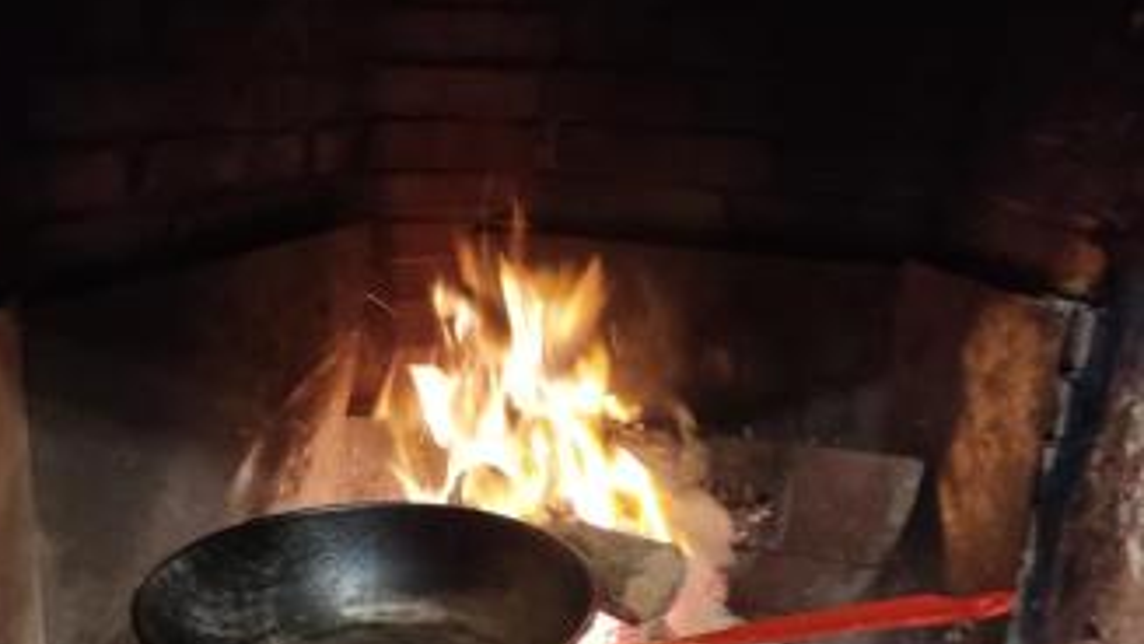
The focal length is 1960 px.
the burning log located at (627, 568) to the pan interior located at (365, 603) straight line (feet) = 0.7
